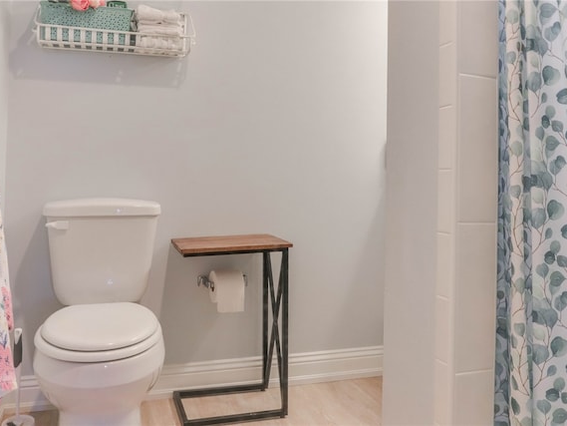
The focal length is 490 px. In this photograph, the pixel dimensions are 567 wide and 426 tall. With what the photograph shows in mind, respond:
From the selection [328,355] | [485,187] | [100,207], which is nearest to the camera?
[485,187]

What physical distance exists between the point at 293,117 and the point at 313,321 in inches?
42.8

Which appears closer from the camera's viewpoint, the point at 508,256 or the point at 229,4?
the point at 508,256

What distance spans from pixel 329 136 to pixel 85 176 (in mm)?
1225

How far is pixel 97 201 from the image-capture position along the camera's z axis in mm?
2119

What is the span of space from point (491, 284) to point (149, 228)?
1570 mm

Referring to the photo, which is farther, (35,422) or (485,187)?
(35,422)

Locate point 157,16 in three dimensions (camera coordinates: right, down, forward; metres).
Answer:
(-0.55, -0.86, 2.17)

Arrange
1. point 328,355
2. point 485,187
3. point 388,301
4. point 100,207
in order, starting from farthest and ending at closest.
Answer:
point 328,355 → point 100,207 → point 388,301 → point 485,187

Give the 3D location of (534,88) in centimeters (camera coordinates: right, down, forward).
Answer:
(46, -23, 89)

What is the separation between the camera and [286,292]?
7.17 ft

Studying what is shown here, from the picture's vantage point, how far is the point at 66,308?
1.95 metres

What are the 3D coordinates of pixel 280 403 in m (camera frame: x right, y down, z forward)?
(-0.01, 0.90, 2.32)

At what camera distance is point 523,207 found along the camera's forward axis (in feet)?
3.00

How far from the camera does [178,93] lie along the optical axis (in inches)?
93.3

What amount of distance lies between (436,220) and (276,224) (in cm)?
162

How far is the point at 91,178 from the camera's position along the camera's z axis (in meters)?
2.26

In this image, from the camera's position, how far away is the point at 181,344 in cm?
241

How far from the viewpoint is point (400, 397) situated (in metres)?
1.06

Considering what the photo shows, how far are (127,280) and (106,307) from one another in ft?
0.66

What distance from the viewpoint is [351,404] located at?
2317 mm

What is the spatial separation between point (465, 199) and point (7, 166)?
200 centimetres
